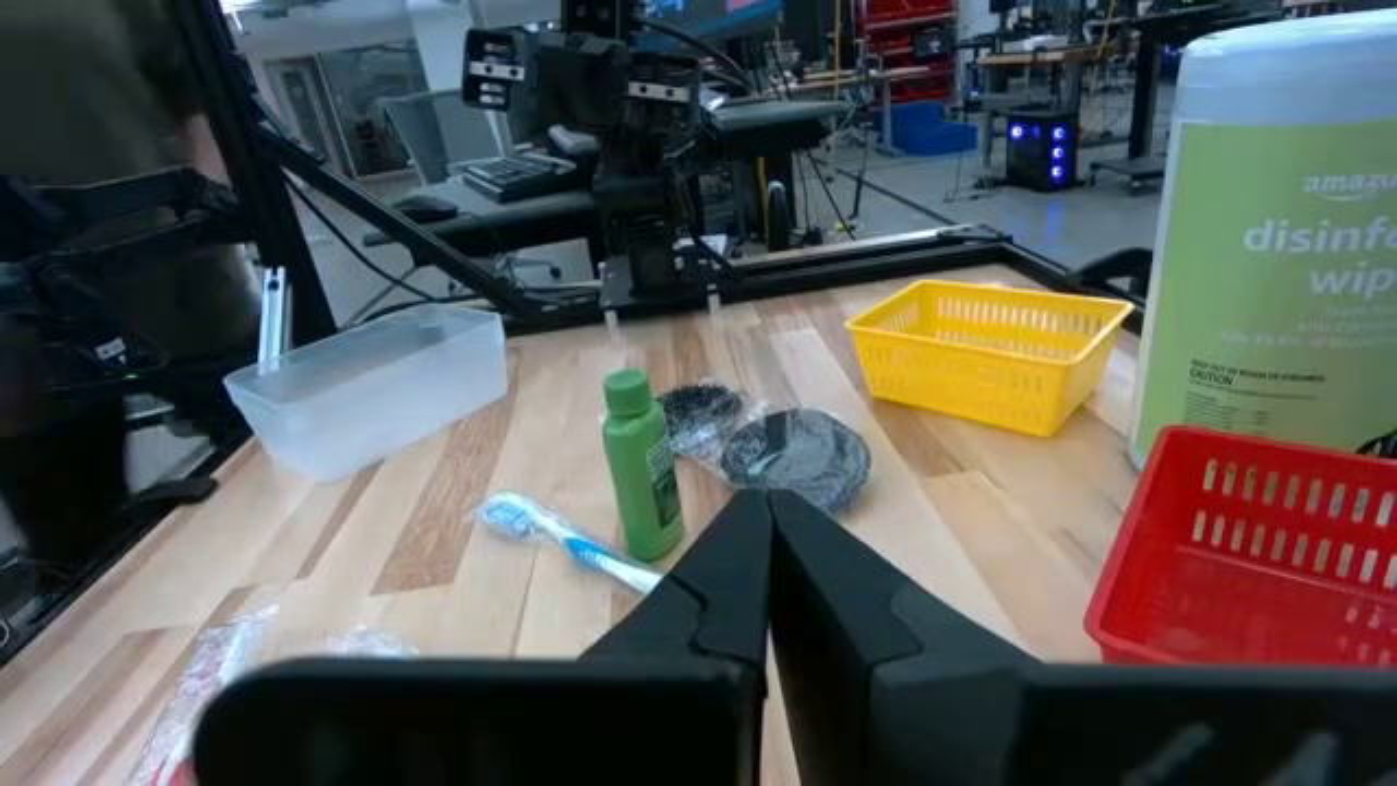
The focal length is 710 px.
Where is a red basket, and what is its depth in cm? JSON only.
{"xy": [1249, 577], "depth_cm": 30.3}
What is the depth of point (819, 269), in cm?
76.2
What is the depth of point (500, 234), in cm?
107.5
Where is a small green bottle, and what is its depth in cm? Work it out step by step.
Position in the image: (634, 433)
Endpoints: (622, 372), (661, 556)
Apparent span = √((661 − 622)² + (556 − 372)²) = 188 px
Actual span ≈ 10.0 cm
Depth = focal length × actual span / apparent span = 710 × 10.0 / 188 = 37.8 cm
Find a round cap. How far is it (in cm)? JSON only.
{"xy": [627, 383], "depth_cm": 34.4}
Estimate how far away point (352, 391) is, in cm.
49.7
